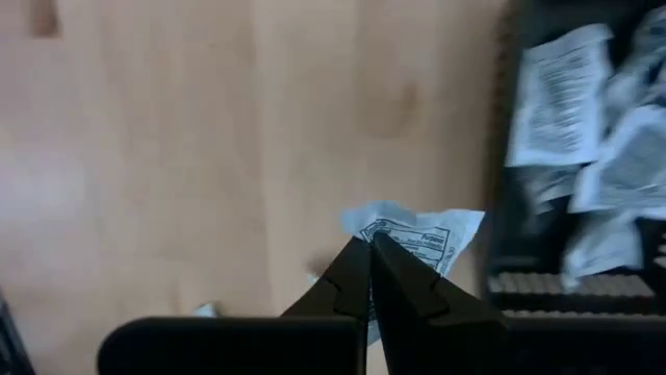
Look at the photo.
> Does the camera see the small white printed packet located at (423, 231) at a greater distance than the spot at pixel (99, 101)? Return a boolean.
false
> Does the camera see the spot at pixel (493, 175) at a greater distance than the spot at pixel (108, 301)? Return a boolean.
false
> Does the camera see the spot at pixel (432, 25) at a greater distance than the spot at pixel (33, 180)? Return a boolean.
false
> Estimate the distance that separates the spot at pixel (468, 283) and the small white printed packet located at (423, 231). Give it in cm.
9.3
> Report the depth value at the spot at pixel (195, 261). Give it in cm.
19.7
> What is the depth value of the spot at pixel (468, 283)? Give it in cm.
18.7
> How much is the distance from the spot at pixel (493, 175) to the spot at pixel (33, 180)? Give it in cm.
24.7
